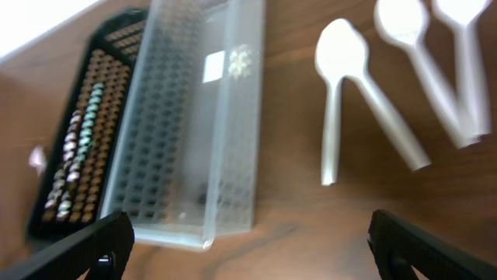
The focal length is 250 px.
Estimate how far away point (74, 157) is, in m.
0.327
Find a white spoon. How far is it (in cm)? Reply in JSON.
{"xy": [463, 15], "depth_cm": 22.5}
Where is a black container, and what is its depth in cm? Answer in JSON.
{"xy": [116, 38], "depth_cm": 36.2}
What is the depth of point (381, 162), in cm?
21.8
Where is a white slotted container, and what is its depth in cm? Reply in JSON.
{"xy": [182, 181], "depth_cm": 30.8}
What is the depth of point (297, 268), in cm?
22.2
